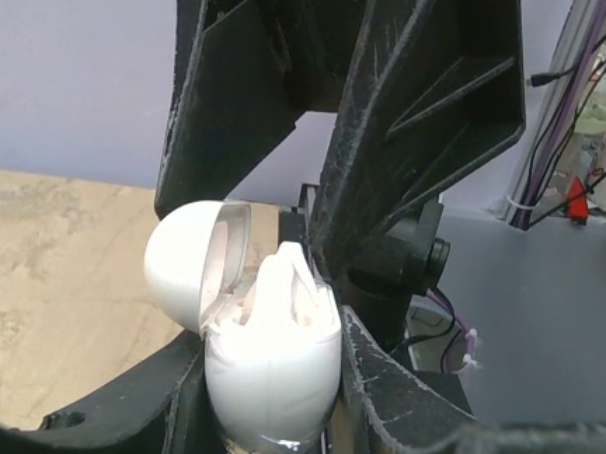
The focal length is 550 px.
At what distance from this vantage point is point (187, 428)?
0.077 metres

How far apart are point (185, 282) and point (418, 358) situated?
43.2 cm

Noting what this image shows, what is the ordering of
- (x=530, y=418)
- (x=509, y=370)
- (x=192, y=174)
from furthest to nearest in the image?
(x=509, y=370)
(x=530, y=418)
(x=192, y=174)

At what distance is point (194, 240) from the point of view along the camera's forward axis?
3.89 inches

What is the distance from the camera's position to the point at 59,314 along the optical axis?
0.480 metres

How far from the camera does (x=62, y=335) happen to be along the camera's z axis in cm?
45.9

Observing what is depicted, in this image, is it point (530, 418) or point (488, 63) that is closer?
point (488, 63)

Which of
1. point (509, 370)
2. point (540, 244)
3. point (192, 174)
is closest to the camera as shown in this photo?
point (192, 174)

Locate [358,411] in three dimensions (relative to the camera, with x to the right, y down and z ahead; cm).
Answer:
(0.8, 2.7, 8.1)

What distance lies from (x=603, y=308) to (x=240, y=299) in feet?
2.046

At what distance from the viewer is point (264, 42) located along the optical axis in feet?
0.604

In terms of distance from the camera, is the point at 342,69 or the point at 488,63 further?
the point at 342,69

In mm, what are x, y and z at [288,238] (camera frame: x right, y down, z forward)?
(-17, 14, 656)

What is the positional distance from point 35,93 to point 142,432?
0.711m

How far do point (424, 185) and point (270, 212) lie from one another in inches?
21.82

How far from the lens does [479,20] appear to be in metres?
0.145

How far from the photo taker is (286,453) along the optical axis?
0.297 ft

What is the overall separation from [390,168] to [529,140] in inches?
25.51

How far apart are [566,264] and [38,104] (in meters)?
0.694

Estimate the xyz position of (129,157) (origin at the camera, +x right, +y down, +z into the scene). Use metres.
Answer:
(-0.228, -0.091, 0.724)

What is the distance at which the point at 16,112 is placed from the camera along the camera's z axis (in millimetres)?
689

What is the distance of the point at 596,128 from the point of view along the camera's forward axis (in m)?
0.743

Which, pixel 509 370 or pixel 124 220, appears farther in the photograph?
pixel 124 220
